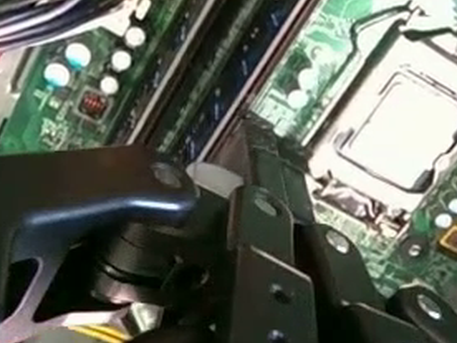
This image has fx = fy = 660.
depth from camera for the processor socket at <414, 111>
21.7 centimetres

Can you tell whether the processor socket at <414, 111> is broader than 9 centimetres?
nope

